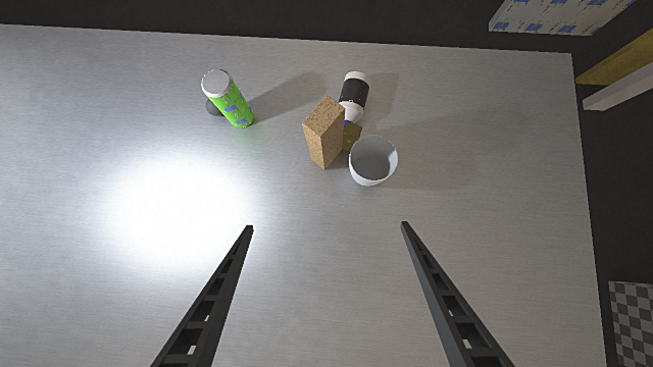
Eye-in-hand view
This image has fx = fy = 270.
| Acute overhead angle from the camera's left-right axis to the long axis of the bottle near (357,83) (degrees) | 75 deg |
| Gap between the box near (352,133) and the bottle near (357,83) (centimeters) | 0.9 cm |
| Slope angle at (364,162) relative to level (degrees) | 1 deg |
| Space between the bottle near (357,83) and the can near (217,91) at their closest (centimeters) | 17.7 cm |
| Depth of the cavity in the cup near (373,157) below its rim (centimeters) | 8.8 cm |
